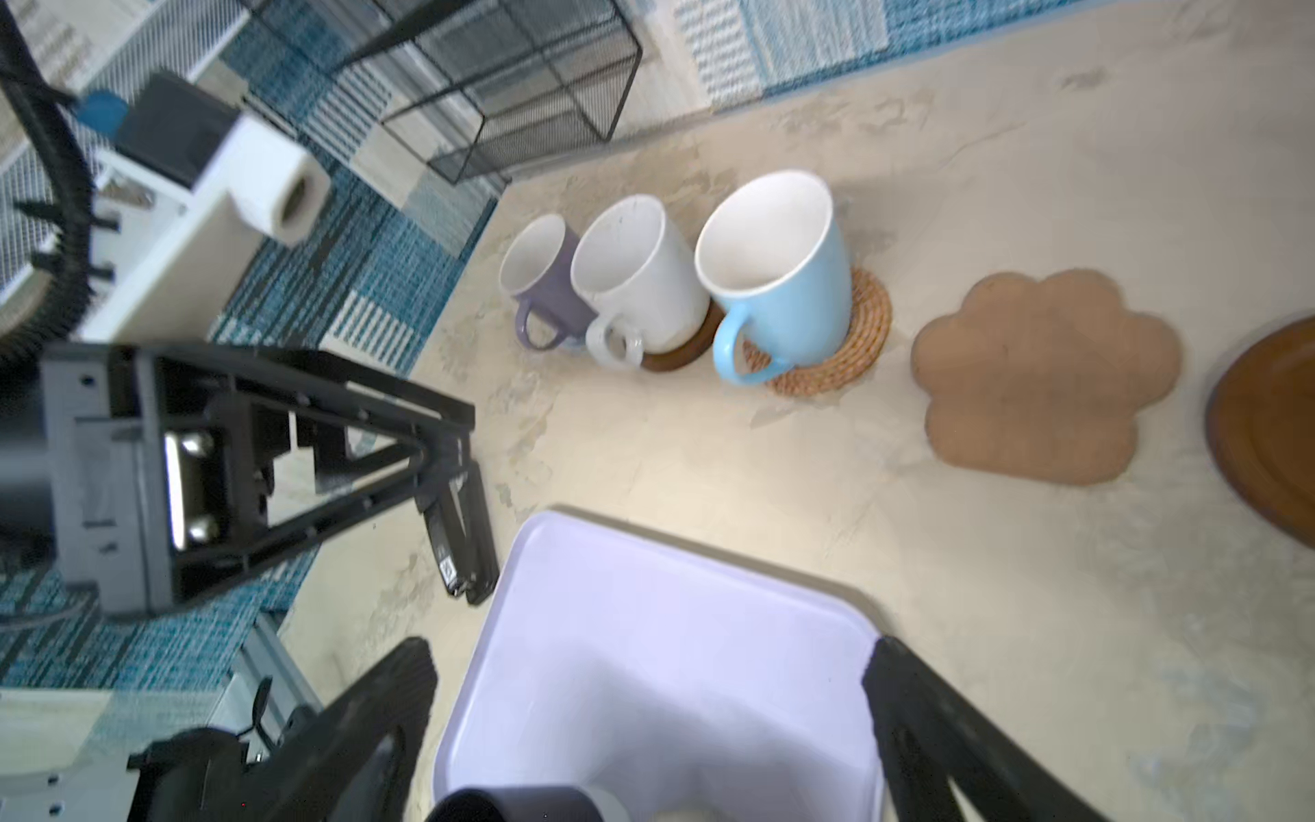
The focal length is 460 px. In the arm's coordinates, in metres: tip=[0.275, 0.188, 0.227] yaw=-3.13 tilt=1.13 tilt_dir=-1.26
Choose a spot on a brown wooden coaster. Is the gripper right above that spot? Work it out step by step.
Brown wooden coaster: at (678, 357)
Where the gripper would land: (857, 700)
Error right in the picture ≈ -0.087 m
Error up in the picture ≈ 0.242 m
Picture right, in the arm's axes = (cos(yaw), sin(yaw)) = (cos(-3.13), sin(-3.13)) = (-1.000, -0.012)
Picture up, in the arm's axes = (-sin(yaw), cos(yaw)) = (0.012, -1.000)
Move = error right × picture right + error up × picture up = -0.087 × (-1.000, -0.012) + 0.242 × (0.012, -1.000) = (0.090, -0.241) m
Target = tip + move = (0.275, 0.188) + (0.090, -0.241) = (0.365, -0.053) m
Length of the move = √(0.090² + (-0.241)²) = 0.257 m
Lined up (within 0.02 m)? 0.257 ≥ 0.02, so no
